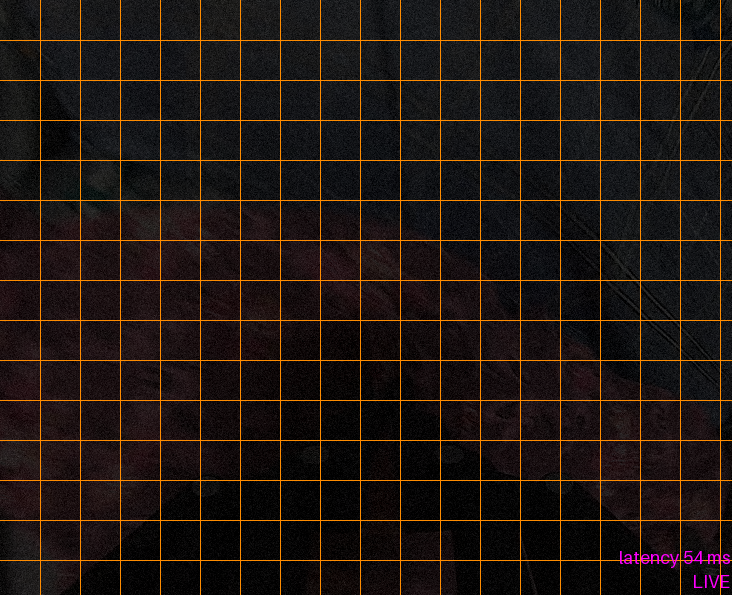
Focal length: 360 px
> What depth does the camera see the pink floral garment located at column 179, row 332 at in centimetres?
The pink floral garment located at column 179, row 332 sits about 12.8 cm away.
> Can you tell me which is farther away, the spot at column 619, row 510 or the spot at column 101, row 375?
I think the spot at column 619, row 510.
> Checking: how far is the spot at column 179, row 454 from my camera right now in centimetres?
Close to 10.5 cm.
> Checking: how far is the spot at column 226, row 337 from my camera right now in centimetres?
About 13.3 cm from the camera.
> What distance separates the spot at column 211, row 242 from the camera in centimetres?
Roughly 14.7 cm.
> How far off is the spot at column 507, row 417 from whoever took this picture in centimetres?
Roughly 13.3 cm.
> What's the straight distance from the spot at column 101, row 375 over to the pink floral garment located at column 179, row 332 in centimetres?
Roughly 3.9 cm in a straight line.
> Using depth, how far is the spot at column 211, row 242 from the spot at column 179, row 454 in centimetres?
About 9.0 cm apart.
